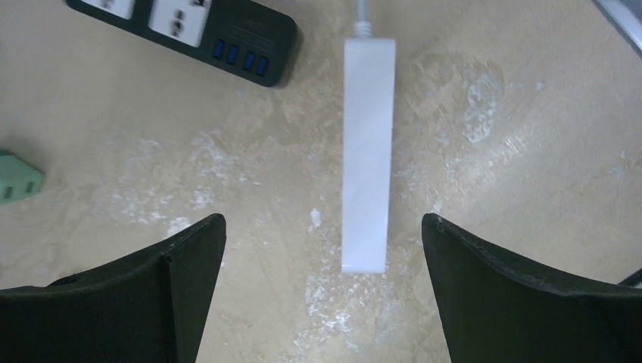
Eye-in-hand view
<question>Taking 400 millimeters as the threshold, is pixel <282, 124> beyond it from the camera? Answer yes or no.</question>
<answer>no</answer>
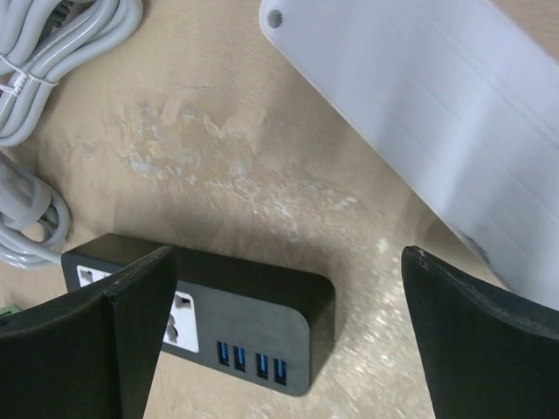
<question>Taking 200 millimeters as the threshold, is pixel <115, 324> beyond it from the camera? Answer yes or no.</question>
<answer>no</answer>
